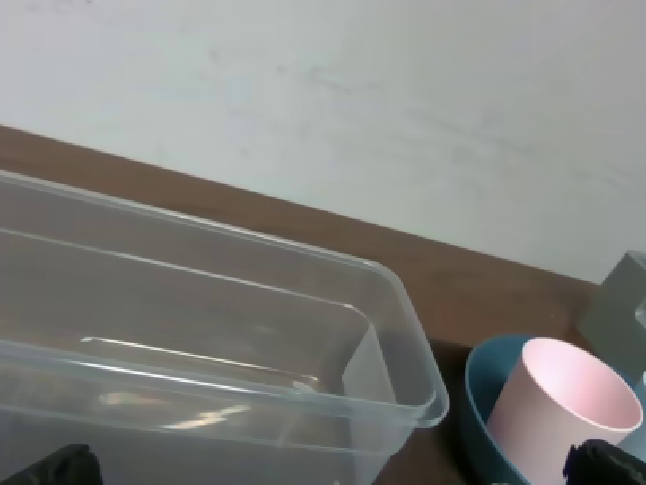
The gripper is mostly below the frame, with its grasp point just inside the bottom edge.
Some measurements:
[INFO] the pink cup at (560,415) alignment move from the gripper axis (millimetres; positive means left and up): (-125, -113)
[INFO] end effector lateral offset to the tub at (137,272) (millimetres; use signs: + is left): 111
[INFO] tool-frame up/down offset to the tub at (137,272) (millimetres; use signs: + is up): -51
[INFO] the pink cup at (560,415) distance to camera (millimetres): 279
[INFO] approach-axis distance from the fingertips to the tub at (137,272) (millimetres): 200
